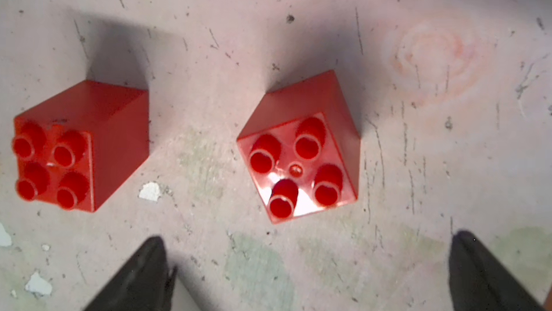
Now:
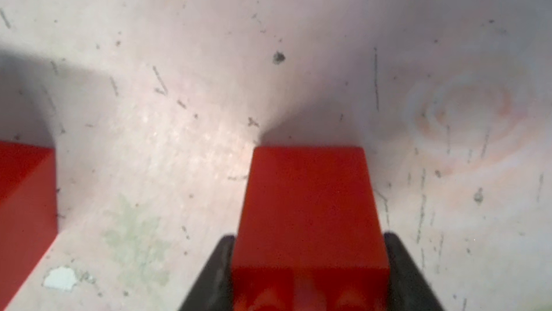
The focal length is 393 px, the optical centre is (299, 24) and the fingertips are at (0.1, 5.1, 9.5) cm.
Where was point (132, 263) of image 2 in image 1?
[198, 179]
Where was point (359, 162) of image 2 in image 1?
[333, 76]
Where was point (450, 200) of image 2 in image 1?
[426, 127]
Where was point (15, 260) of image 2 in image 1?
[124, 159]
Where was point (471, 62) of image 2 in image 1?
[427, 14]
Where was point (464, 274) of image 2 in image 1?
[447, 194]
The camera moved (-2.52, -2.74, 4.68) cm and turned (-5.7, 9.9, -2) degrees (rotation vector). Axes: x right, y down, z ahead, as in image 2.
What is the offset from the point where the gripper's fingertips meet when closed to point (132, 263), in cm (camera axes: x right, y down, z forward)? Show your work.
Match in image 1: (198, 179)
Lens distortion: small
With the camera's turn undone = (198, 179) rotated by (5.7, -9.9, 2) degrees = (121, 139)
Shift in y = 139 - 263 = -124 px
Pixels from centre = 139 - 24 = 115 px
Depth = (focal length * move down - pixels from centre * move ahead) / shift = (393 * (-2.74) - 115 * 4.68) / (-124) = (-1076.82 - 538.2) / (-124) = -1615.02 / (-124) = 13.0 cm
Right of the camera: about -5.6 cm
Down from the camera: about 7.3 cm
Offset = (right, down, depth) - fingertips = (-5.6, 7.3, 13.0) - (0.1, 5.1, 9.5) = (-5.7, 2.2, 3.5) cm
Is that point where the fingertips would close? no
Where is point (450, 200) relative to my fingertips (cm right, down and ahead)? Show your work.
Match in image 1: (426, 127)
Lens distortion: small
With the camera's turn undone = (426, 127) rotated by (5.7, -9.9, 2) degrees = (350, 86)
Shift in y = 86 - 200 = -114 px
Pixels from centre = 86 - 24 = 62 px
Depth = (focal length * move down - pixels from centre * move ahead) / shift = (393 * (-2.74) - 62 * 4.68) / (-114) = (-1076.82 - 290.16) / (-114) = -1366.98 / (-114) = 12.0 cm
Right of the camera: about 4.6 cm
Down from the camera: about 5.0 cm
Offset = (right, down, depth) - fingertips = (4.6, 5.0, 12.0) - (0.1, 5.1, 9.5) = (4.5, -0.1, 2.5) cm
Is that point where the fingertips would close? no
